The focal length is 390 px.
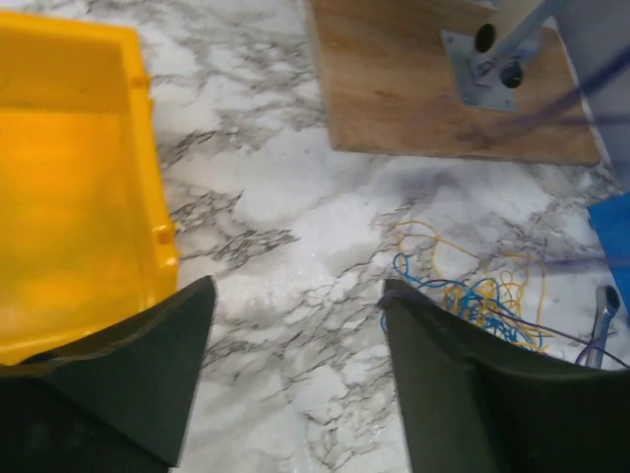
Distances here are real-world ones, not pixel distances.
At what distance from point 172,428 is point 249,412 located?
6.90 inches

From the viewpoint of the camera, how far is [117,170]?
26.2 cm

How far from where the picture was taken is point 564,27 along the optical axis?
0.64 meters

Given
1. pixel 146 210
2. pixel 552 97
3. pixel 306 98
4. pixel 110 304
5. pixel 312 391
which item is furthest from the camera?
pixel 552 97

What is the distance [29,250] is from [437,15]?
1.574 ft

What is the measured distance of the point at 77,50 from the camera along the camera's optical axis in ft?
0.68

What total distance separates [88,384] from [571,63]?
2.474 feet

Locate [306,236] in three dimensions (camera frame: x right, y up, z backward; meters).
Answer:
(-0.009, 0.004, -0.319)

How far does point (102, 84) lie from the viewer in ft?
0.77

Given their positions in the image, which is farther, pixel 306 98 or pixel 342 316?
pixel 306 98

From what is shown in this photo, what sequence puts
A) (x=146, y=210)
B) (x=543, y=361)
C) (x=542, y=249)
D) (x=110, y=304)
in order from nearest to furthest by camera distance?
(x=543, y=361) → (x=146, y=210) → (x=110, y=304) → (x=542, y=249)

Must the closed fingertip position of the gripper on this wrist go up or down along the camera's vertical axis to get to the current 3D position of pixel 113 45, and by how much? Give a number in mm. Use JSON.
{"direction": "up", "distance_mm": 126}

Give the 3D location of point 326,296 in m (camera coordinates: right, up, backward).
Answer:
(0.007, -0.044, -0.313)

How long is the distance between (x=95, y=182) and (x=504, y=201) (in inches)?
16.18

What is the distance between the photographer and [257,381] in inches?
10.69

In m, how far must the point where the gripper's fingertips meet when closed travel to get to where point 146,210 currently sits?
0.10

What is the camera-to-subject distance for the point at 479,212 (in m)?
0.42

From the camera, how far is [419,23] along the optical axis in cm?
43.9

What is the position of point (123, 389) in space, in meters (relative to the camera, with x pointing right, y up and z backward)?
(-0.039, -0.029, -0.076)

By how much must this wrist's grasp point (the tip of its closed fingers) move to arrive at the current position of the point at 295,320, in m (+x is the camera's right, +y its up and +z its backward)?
(-0.010, -0.042, -0.146)

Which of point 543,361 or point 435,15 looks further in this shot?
point 435,15

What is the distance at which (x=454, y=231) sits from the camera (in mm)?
396

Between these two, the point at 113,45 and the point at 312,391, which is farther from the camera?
the point at 312,391

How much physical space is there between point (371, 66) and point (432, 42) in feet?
0.36

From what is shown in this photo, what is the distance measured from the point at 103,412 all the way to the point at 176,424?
1.62 inches

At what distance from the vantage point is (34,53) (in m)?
0.20

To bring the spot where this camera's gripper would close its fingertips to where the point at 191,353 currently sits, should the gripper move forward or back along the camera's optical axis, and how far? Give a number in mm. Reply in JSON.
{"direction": "back", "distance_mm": 32}
